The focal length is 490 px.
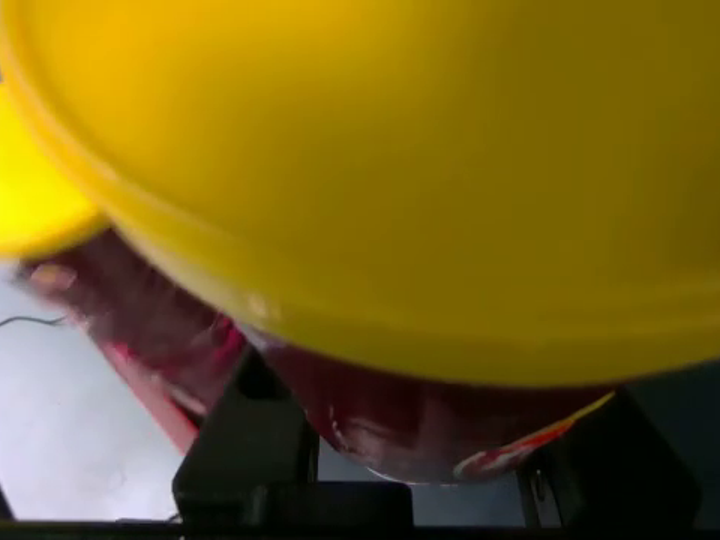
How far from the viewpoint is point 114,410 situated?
1.264 m

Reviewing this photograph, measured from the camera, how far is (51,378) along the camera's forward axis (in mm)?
1324

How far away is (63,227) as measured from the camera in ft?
0.334

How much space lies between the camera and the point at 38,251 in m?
0.103

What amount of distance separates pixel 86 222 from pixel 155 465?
127.2 cm

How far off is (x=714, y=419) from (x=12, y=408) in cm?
153.9

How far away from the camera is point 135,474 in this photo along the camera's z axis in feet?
3.904

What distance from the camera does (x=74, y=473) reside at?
1.206 m

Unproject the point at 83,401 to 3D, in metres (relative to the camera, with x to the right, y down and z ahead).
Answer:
(-0.721, 0.343, 1.284)

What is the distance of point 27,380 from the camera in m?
1.330

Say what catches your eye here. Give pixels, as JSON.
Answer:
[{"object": "yellow lid", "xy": [458, 165]}]

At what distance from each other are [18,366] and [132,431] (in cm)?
40.8

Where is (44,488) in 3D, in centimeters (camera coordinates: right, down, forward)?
(-76.6, 53.0, 119.7)

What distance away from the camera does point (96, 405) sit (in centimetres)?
127.6
